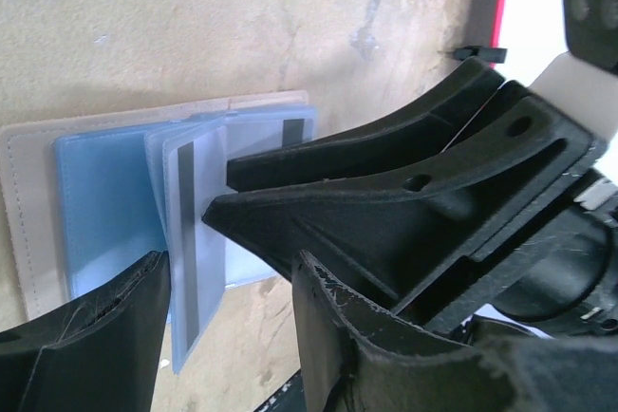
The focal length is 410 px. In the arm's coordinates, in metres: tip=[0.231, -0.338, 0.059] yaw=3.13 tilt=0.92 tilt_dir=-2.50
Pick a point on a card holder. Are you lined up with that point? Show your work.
Card holder: pixel (24, 215)
Spot straight below the gripper: (198, 244)
Gap right in the picture ≈ -0.051 m
Gap up in the picture ≈ 0.017 m
Picture right, in the arm's axes = (cos(yaw), sin(yaw)) = (cos(3.13), sin(3.13)) = (-1.000, 0.012)
Picture up, in the arm's axes = (-sin(yaw), cos(yaw)) = (-0.012, -1.000)
Move = gap right × picture right + gap up × picture up = -0.051 × (-1.000, 0.012) + 0.017 × (-0.012, -1.000) = (0.051, -0.018) m
Target = tip + move = (0.231, -0.338) + (0.051, -0.018) = (0.282, -0.356) m
Length of the move = √(0.051² + (-0.018)²) = 0.054 m
Lined up (within 0.02 m)? 0.054 ≥ 0.02, so no
